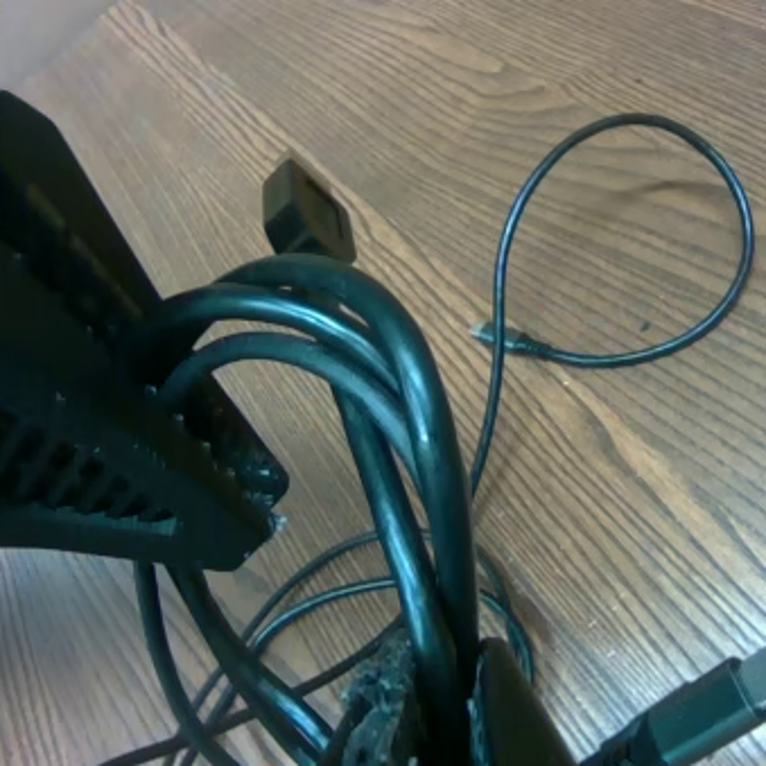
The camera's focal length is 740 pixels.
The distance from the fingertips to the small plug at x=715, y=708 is two inches.
